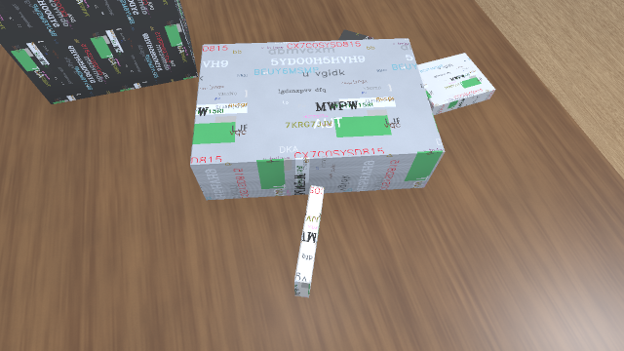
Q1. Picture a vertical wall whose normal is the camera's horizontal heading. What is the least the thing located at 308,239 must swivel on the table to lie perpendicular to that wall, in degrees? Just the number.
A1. 6

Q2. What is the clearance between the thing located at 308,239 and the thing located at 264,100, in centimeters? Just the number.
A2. 1.2

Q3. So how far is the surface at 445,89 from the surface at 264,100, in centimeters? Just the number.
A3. 17.2

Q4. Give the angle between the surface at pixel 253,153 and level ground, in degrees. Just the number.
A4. 0

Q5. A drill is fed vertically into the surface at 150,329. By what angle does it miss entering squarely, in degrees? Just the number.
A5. 0

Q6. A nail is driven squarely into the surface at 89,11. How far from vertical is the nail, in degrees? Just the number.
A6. 90

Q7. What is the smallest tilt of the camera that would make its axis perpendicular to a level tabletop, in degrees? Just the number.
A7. 31

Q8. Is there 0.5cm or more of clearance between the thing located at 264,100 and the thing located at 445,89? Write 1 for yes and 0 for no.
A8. 1

